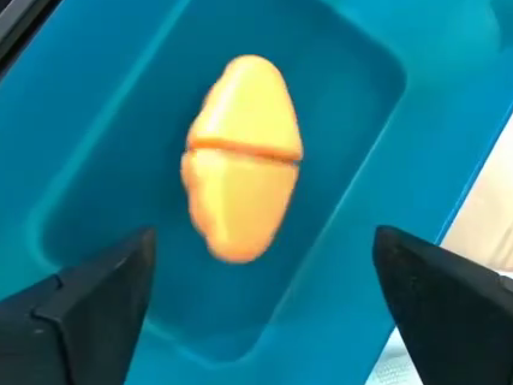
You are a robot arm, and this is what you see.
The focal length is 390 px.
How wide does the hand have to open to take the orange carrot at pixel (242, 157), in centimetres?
4.3 centimetres

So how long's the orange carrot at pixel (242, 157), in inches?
2.8 inches

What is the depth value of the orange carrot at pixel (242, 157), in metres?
0.135 metres

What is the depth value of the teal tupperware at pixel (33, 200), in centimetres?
15.5 centimetres

